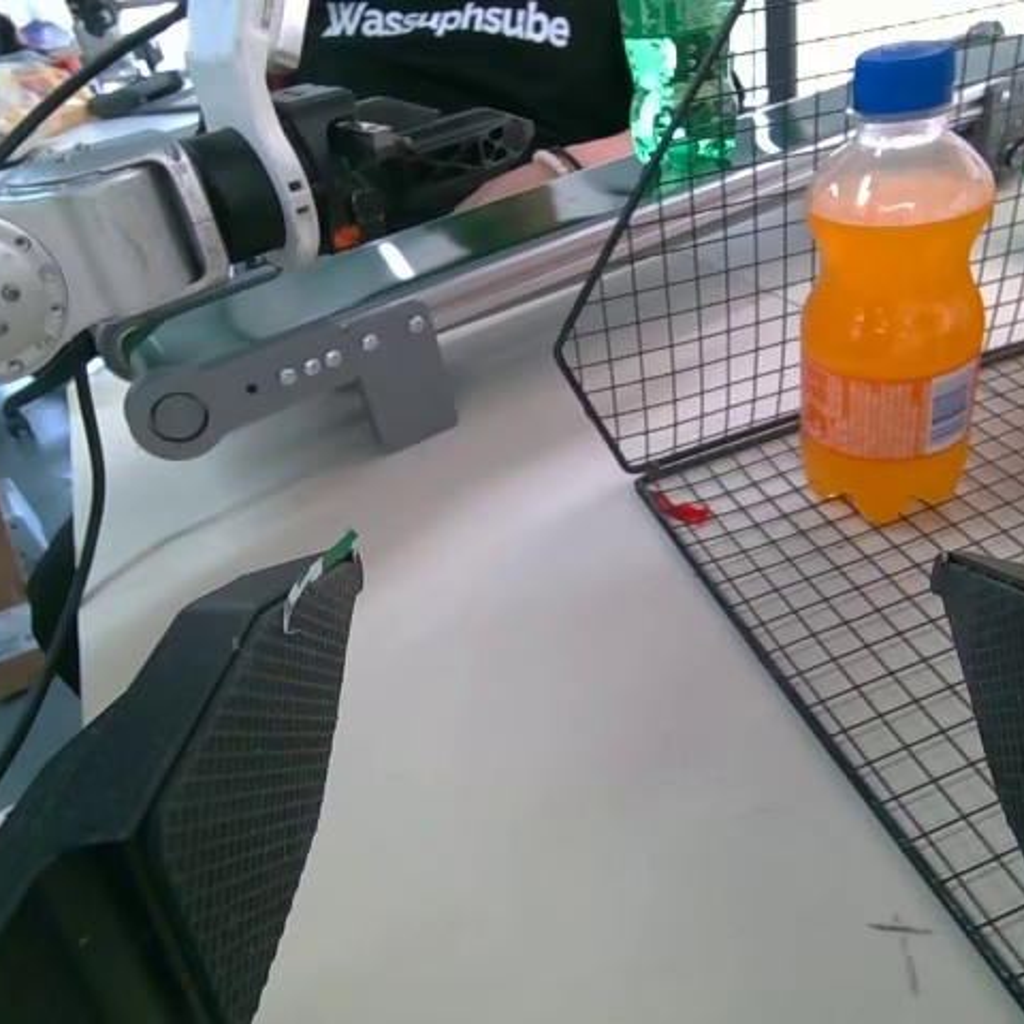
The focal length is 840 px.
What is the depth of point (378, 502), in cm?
39.4
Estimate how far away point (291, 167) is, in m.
0.34
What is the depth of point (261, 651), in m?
0.07
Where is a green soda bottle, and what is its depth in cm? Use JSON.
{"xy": [660, 54], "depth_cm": 44.9}
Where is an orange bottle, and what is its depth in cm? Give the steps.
Pixel: (901, 197)
Edges: (884, 522), (909, 42)
Span in pixels = √((909 − 884)² + (522 − 42)²) = 481 px
Real span ≈ 16.2 cm
Depth = focal length × real span / span in pixels = 840 × 16.2 / 481 = 28.3 cm
